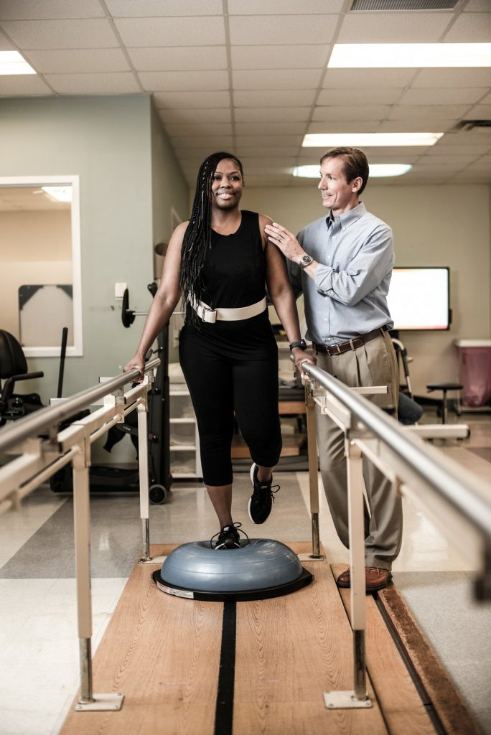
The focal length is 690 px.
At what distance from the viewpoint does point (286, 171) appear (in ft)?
24.8

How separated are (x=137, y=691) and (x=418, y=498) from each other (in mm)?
1072

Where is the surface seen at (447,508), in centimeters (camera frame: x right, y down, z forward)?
(24, 17, 83)

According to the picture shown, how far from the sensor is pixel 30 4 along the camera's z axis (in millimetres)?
3527

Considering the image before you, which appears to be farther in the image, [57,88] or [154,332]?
[57,88]

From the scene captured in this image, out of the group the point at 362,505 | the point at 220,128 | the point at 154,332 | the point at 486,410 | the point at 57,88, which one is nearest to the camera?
the point at 362,505

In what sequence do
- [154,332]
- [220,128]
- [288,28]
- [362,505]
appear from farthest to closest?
[220,128] → [288,28] → [154,332] → [362,505]

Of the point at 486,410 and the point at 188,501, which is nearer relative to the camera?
the point at 188,501

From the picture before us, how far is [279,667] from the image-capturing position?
1.84 metres

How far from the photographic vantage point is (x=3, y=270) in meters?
5.47

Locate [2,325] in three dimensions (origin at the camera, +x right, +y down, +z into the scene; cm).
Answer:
(-190, -33, 541)

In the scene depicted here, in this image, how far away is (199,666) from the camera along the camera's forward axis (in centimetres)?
185

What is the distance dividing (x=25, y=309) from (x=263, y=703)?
4.15 metres

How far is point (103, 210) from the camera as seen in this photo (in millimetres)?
4891

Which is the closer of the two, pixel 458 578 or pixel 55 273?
pixel 458 578

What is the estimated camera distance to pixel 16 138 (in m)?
4.86

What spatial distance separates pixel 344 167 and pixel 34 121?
3.26m

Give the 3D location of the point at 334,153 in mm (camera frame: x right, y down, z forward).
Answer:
(310, -750, 2422)

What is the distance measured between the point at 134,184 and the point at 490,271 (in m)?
5.24

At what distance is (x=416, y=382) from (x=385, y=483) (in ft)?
20.8

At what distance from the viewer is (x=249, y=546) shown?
2.45 m

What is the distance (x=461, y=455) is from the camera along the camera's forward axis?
5.22 meters

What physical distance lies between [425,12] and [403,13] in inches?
4.6
